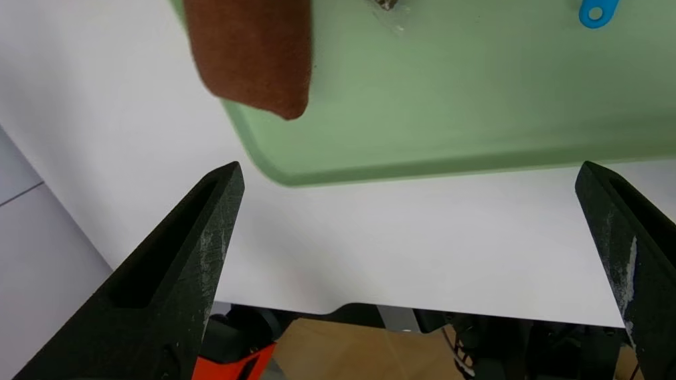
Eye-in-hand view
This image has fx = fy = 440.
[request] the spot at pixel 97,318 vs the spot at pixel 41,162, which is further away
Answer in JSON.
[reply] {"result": "spot at pixel 41,162"}
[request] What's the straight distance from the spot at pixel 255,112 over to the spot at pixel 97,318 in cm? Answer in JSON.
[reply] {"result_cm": 29.3}
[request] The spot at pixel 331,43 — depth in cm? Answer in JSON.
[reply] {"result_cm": 28.2}
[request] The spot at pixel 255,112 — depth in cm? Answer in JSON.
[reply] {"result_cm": 35.2}
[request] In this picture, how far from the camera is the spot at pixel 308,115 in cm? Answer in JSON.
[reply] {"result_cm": 32.4}
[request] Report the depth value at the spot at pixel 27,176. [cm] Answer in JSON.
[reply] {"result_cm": 62.1}
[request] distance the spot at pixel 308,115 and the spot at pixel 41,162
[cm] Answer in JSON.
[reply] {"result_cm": 47.4}
